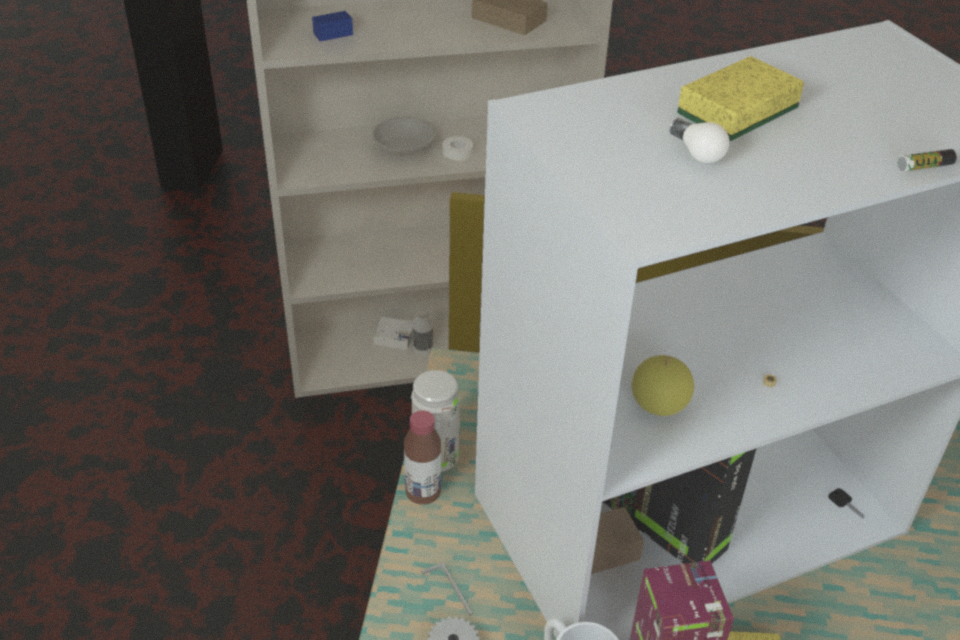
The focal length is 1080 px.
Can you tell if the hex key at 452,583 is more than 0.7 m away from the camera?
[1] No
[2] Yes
[2]
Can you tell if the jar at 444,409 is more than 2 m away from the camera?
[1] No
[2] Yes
[1]
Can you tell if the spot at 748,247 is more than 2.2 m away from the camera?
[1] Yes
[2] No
[2]
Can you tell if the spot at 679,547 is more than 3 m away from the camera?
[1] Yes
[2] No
[2]
